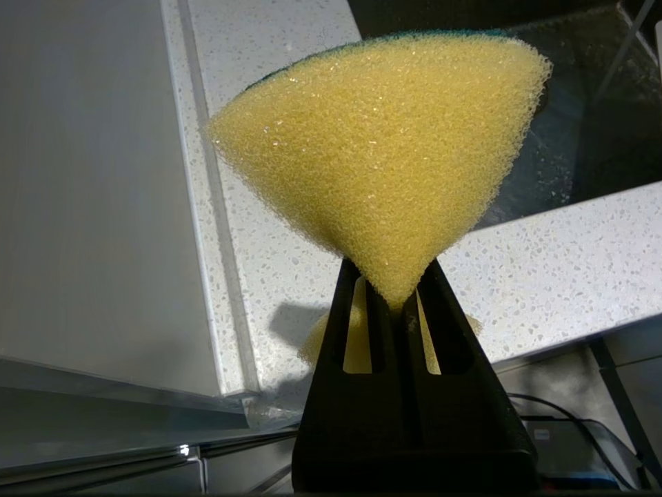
What is the depth value of the point at (191, 267) in cm? Roughly is fine.
28 cm
I need to know: is the counter at pixel (598, 248) over 60 cm from the camera? Answer yes or no.
No
how far is it the point at (76, 231) to the counter at pixel (598, 248)
Give it in cm. Roughly is fine.
35 cm
distance from camera to the point at (617, 62) in cm? Roughly is fine.
67 cm
From this vantage point, how far off is the point at (533, 300) in cm? Roughly is fine.
32 cm
In this picture, how far from the camera is the point at (469, 280) in cm? Roughly is fine.
33 cm
What is the distance between the point at (178, 132) and the point at (469, 280), measured point to point in cm? Roughly is fine.
24 cm
